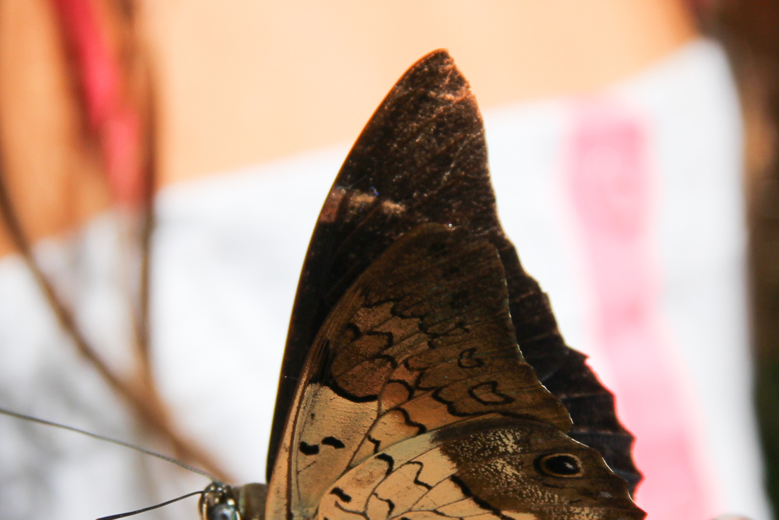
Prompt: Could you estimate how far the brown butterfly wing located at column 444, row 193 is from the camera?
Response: Approx. 5.0 inches

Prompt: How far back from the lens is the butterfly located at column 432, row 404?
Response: Approx. 5.2 inches

